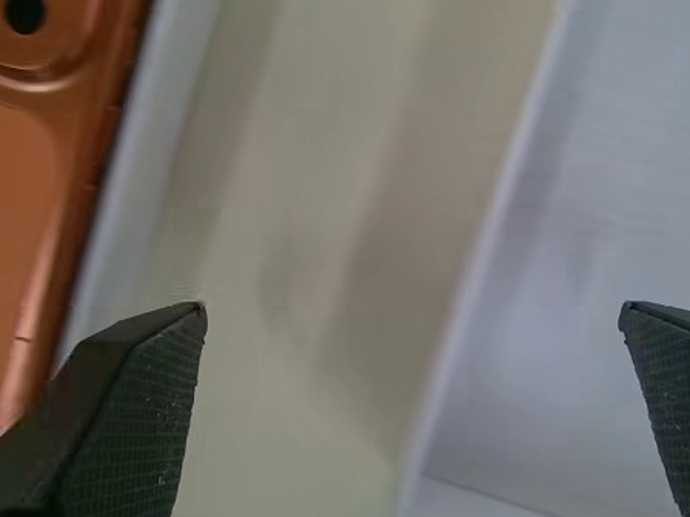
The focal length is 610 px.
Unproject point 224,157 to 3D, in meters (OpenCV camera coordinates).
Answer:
(-0.025, -0.021, 0.126)

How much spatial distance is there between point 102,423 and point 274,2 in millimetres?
92

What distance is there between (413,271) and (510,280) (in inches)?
0.79

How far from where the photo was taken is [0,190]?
4.17 inches

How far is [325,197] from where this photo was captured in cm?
12.6

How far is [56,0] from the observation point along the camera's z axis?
10.2cm

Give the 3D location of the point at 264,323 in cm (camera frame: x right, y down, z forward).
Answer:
(-1.7, 1.4, 12.9)

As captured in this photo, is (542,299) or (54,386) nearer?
(54,386)

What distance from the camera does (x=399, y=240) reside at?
0.126m

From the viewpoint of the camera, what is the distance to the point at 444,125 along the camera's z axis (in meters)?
0.124

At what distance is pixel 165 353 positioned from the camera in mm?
84

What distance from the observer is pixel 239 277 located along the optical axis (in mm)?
128

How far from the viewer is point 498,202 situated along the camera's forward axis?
0.124m

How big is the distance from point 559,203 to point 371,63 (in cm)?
4.8

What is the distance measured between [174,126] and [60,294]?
0.039m

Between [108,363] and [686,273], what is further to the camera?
[686,273]

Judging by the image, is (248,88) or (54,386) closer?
(54,386)

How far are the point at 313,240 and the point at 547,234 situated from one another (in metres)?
0.048

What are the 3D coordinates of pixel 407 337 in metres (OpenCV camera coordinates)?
(0.013, 0.017, 0.127)

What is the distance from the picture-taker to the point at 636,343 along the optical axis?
9.7 cm

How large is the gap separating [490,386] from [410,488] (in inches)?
1.09
